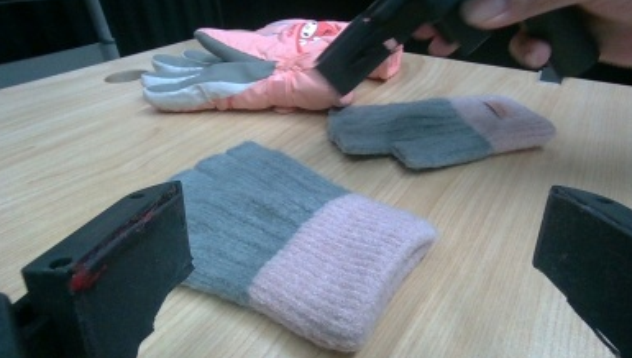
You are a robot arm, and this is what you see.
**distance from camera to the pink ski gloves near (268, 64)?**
The pink ski gloves near (268, 64) sits about 31.8 centimeters away.

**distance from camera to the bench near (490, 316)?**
The bench near (490, 316) sits about 14.6 centimeters away.

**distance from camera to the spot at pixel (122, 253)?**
The spot at pixel (122, 253) sits about 6.7 centimeters away.

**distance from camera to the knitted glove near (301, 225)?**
The knitted glove near (301, 225) sits about 17.7 centimeters away.

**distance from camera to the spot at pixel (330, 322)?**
The spot at pixel (330, 322) sits about 13.1 centimeters away.

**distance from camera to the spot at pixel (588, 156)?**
The spot at pixel (588, 156) sits about 24.6 centimeters away.

